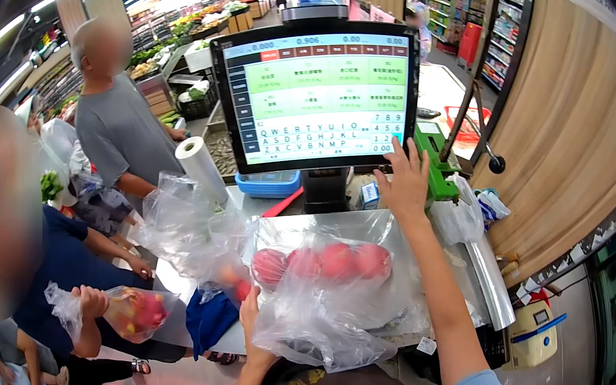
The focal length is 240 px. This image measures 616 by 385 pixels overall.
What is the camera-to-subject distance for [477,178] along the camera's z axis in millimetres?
715

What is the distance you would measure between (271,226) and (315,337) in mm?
350

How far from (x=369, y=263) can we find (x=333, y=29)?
40.4cm

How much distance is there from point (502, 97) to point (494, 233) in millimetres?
451

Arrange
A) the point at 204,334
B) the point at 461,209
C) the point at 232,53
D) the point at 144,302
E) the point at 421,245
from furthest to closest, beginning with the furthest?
the point at 461,209
the point at 204,334
the point at 144,302
the point at 421,245
the point at 232,53

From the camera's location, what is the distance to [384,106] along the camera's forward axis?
0.391 meters

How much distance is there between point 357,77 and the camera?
36.2 cm

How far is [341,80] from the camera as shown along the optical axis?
0.367 meters

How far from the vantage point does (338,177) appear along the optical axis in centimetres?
59.1

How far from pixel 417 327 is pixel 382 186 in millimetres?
312

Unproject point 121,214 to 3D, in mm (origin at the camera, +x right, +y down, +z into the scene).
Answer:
(-1411, 136, 1392)

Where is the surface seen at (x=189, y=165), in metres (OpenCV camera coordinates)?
(-0.368, -0.087, 0.674)

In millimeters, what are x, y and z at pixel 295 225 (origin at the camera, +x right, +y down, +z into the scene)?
(-32, 81, 591)

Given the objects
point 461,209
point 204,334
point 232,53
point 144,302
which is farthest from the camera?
point 461,209

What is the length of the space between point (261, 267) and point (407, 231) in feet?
0.921

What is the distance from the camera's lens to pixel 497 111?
54.5cm

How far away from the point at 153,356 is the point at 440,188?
45.98 inches

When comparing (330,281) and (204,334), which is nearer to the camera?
(330,281)

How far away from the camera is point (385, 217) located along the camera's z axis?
57.2cm

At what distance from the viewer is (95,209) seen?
114.3 centimetres

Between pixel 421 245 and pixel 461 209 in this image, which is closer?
pixel 421 245

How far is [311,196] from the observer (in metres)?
0.659

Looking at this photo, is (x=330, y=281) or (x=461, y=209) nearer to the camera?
(x=330, y=281)
